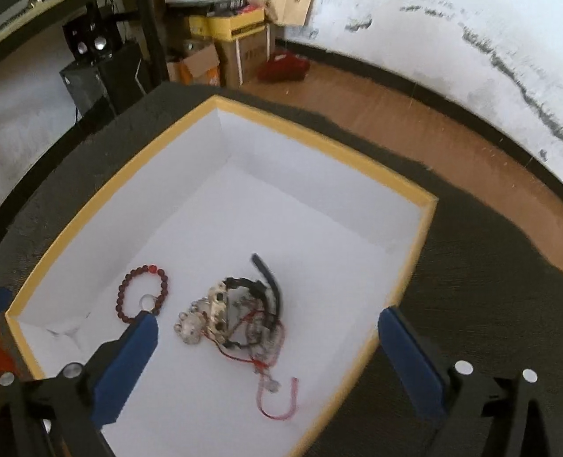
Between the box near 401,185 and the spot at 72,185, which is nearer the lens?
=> the box near 401,185
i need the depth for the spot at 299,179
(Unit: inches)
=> 11.1 in
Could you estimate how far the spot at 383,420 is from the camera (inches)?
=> 7.9 in
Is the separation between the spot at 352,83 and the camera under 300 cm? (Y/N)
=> Y
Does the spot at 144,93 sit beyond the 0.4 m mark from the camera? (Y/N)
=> Y
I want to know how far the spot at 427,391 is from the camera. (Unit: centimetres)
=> 6.4 cm
